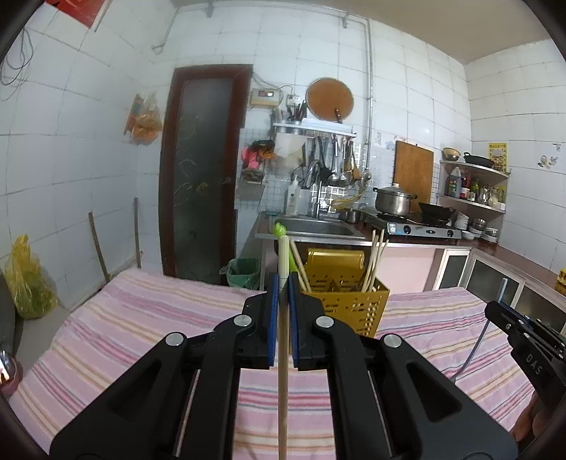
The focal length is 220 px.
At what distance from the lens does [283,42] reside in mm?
1291

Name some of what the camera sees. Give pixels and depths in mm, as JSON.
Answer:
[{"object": "yellow utensil holder", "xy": [345, 301], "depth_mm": 302}, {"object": "upright wooden chopstick", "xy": [283, 372], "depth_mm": 101}, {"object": "striped tablecloth", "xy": [142, 318], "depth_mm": 327}]

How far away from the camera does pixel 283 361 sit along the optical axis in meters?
0.103

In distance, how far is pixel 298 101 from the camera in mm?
1402

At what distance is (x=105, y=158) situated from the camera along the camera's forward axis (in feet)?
3.426

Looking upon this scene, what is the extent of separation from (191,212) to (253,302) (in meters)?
1.664

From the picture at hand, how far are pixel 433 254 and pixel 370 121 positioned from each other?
3.564ft

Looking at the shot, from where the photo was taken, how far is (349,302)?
0.303 meters

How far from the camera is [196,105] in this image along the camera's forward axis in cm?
140.2

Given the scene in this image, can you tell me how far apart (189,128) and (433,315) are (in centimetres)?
177.8

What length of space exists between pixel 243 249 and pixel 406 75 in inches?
82.80

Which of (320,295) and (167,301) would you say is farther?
(167,301)

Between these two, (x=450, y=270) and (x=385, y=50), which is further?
(x=385, y=50)

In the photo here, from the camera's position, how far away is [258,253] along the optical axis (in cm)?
165.8

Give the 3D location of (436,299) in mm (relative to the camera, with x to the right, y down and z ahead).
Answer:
(431, 207, 475)

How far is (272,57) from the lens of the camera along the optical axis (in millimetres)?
1324

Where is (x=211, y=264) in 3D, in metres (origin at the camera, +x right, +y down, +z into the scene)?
(-0.579, 0.319, 1.693)
